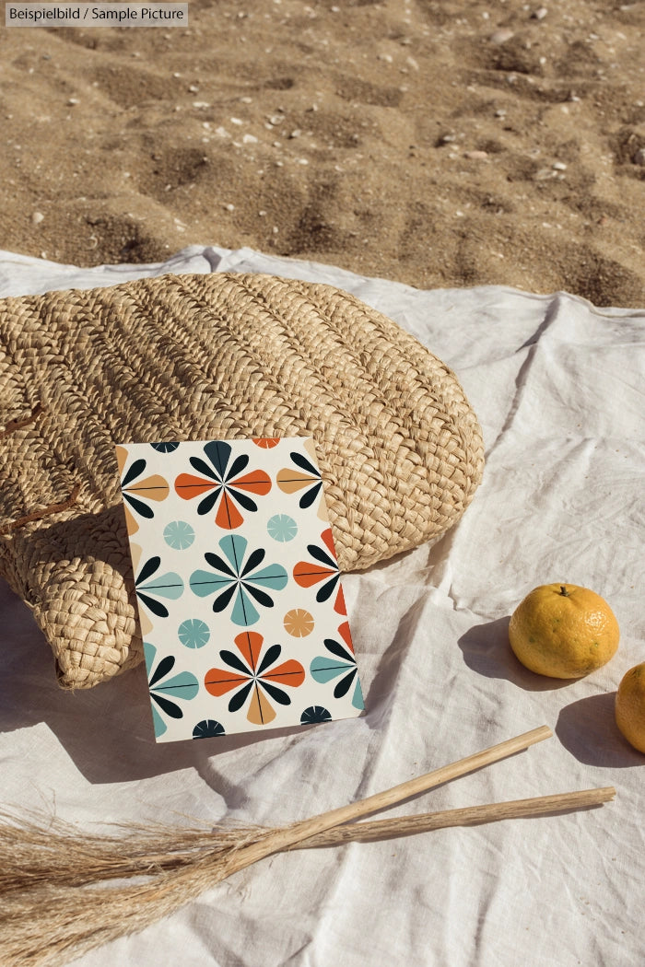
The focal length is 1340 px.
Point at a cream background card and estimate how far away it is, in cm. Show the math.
Pixel: (236, 585)
Edge pixels: (204, 443), (268, 728)
Size in pixels = √((268 − 204)² + (728 − 443)²) = 292 px
Actual size ≈ 15.1 cm
Depth = focal length × actual size ÷ size in pixels = 1340 × 15.1 ÷ 292 = 69.3 cm
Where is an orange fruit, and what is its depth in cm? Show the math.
Pixel: (563, 631)
Edge pixels: (509, 627), (619, 634)
Size in pixels = √((619 − 509)² + (634 − 627)²) = 110 px
Actual size ≈ 5.8 cm
Depth = focal length × actual size ÷ size in pixels = 1340 × 5.8 ÷ 110 = 70.7 cm
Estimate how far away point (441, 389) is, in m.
0.819
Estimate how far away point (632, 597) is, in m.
0.770
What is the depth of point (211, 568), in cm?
69.4
